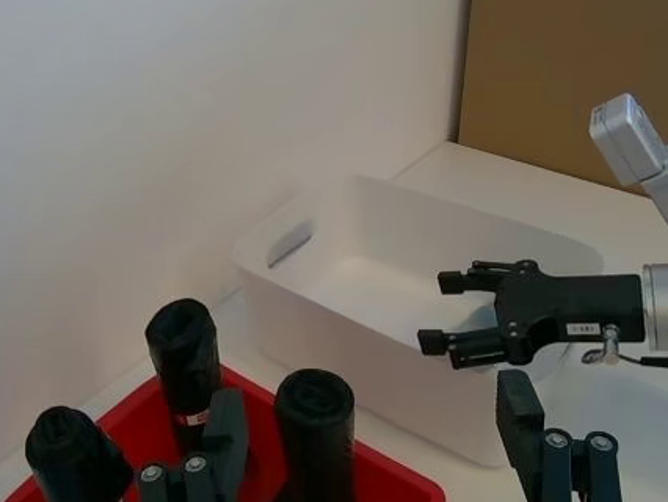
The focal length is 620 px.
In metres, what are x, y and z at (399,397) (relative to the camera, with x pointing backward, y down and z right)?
(-0.513, 0.118, 0.053)

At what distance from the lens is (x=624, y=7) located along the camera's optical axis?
76.0cm

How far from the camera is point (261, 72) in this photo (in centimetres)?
61.2

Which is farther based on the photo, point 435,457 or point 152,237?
point 152,237

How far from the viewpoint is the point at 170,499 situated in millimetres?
156

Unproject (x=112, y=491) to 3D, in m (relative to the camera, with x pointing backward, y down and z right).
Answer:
(-0.372, 0.139, -0.129)

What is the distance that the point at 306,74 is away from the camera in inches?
26.36

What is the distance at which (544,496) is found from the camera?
143 mm

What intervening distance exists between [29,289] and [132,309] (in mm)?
114

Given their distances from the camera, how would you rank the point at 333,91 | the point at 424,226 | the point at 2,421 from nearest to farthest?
the point at 2,421 → the point at 424,226 → the point at 333,91

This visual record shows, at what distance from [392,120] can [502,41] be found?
0.209m

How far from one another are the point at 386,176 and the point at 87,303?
0.480 m

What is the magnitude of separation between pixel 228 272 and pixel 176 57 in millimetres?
249

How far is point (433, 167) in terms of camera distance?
93.6cm

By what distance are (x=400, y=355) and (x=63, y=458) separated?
243 millimetres

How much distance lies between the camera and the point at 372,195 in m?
0.665

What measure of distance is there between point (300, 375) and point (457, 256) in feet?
1.025

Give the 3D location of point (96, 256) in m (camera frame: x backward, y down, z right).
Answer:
(-0.531, 0.004, -0.202)

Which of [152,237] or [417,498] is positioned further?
[152,237]

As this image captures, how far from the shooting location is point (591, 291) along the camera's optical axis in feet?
1.353

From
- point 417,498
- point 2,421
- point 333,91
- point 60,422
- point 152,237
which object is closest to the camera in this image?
point 60,422

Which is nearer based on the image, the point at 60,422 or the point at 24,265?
the point at 60,422

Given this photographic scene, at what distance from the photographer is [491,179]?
901 millimetres
